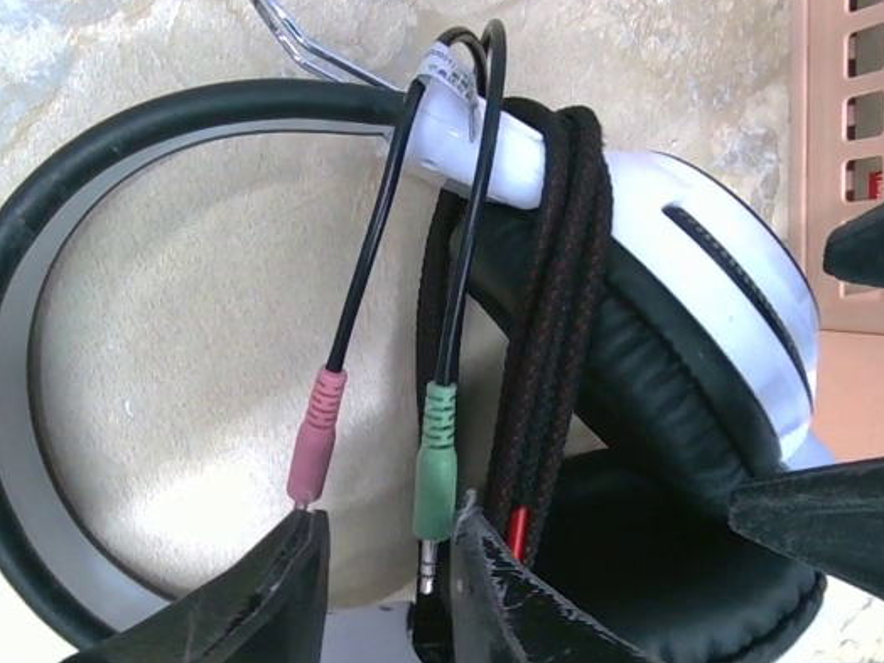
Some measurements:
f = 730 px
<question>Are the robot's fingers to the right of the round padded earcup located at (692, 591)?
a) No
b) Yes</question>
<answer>a</answer>
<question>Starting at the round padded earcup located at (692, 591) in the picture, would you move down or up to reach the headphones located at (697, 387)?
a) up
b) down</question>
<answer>a</answer>
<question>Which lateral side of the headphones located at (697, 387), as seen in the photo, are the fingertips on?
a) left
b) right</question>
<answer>a</answer>
